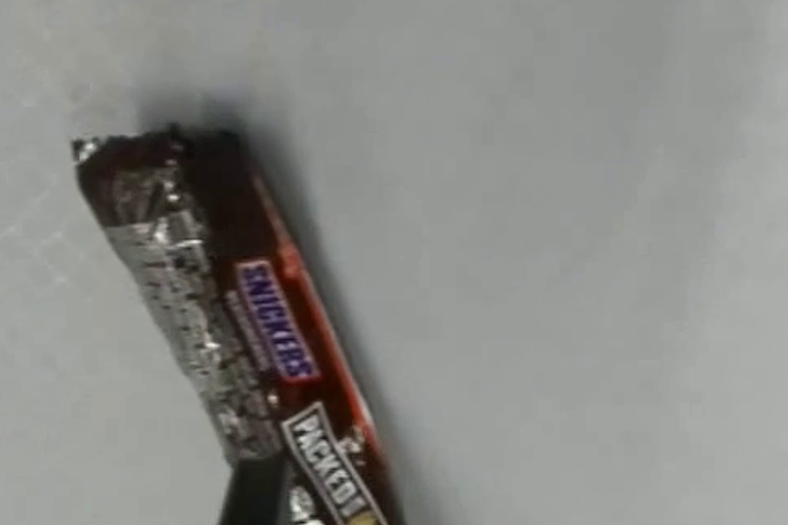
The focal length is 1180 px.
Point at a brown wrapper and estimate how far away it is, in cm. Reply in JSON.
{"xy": [172, 182], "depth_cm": 24.5}
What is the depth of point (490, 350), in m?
0.278
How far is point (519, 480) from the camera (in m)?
0.291
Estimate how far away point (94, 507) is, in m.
0.312
